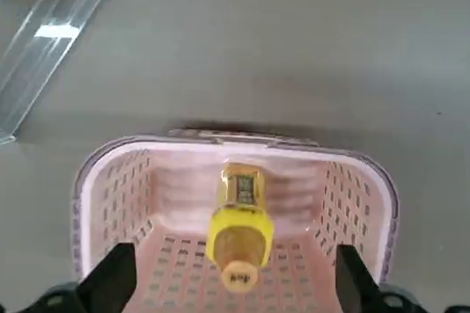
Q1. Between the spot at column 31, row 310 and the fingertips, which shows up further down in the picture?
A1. The spot at column 31, row 310 is further down in the picture.

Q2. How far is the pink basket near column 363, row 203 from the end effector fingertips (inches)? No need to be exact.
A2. 9in in a straight line.

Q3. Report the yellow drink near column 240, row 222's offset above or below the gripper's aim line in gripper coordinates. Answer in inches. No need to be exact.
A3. Move the gripper 2in down.

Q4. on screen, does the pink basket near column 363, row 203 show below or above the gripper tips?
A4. The pink basket near column 363, row 203 appears above the gripper tips in the frame.

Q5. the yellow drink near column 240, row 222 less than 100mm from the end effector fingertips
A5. No

